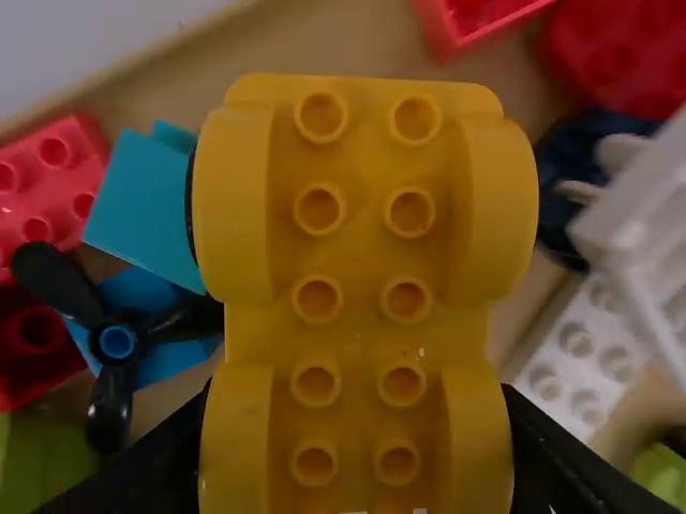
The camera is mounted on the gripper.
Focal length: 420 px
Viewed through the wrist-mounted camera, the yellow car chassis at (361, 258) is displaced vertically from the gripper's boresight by 4.1 cm up.
